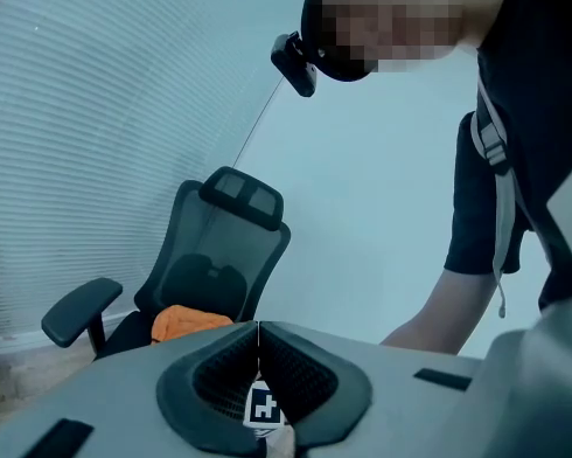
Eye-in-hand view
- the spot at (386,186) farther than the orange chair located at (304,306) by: No orange chair in this image.
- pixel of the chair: (222,247)
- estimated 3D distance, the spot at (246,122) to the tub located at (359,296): Not in view.
